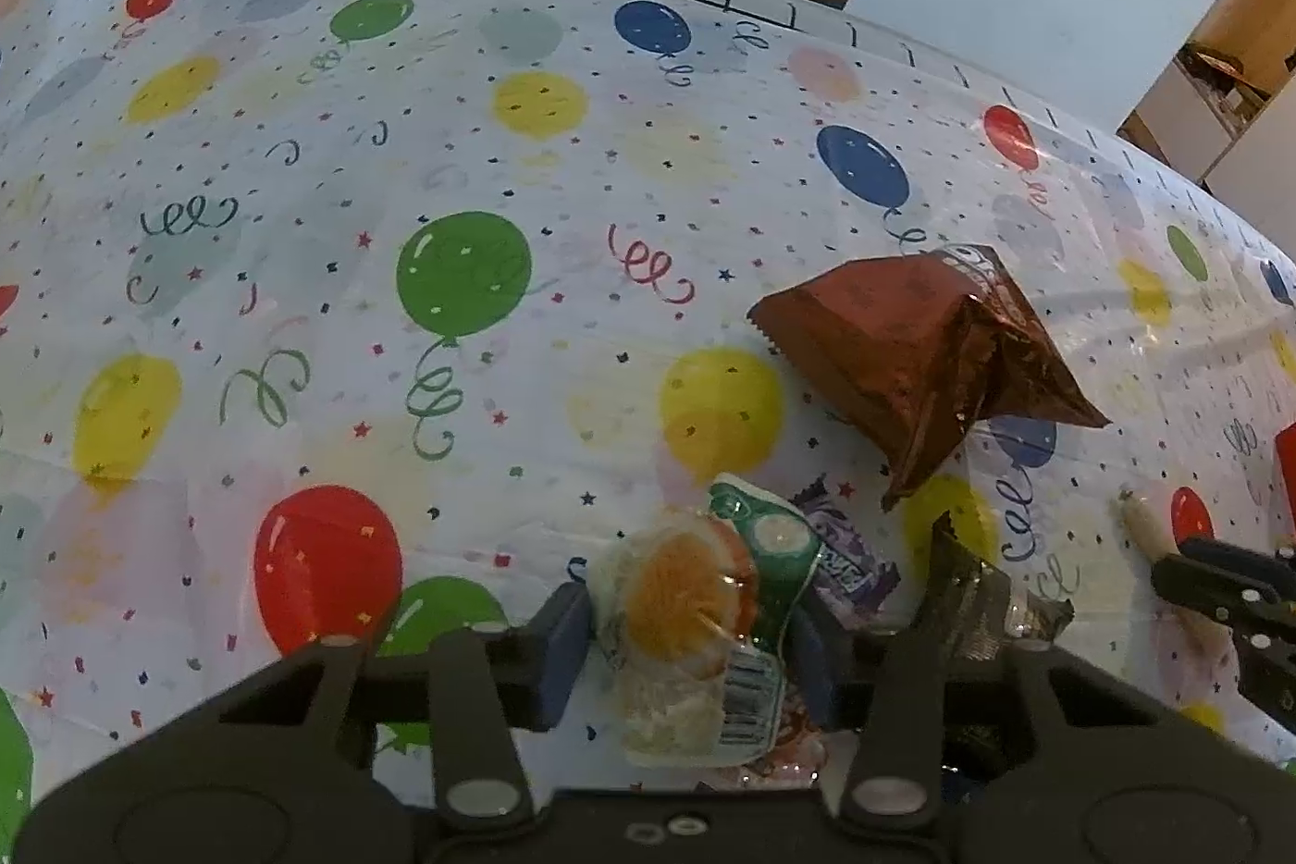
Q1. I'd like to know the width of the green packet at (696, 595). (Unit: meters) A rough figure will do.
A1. Somewhere near 0.04 m.

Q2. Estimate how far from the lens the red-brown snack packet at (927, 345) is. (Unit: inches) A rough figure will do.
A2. I'd say 7 in.

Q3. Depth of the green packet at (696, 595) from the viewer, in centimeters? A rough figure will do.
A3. 13 cm, roughly.

